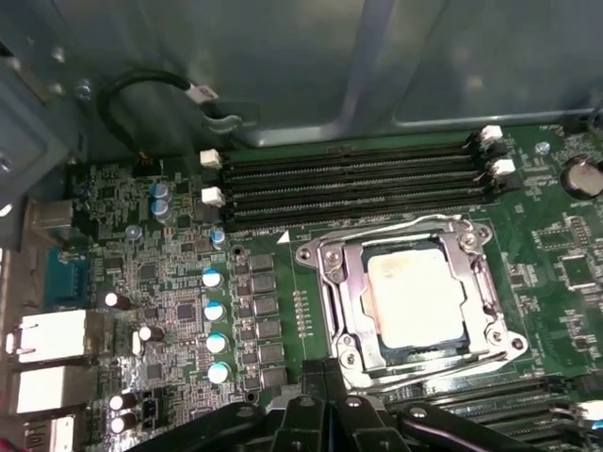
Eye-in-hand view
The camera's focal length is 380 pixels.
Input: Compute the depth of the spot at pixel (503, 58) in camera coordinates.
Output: 167 mm
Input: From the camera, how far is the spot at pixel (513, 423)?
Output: 161 mm
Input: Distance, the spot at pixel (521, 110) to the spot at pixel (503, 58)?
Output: 54 mm
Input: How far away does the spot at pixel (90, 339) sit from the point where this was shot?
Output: 145 mm
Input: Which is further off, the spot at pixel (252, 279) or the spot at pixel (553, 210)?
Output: the spot at pixel (553, 210)
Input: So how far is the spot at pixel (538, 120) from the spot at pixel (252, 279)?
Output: 189 mm
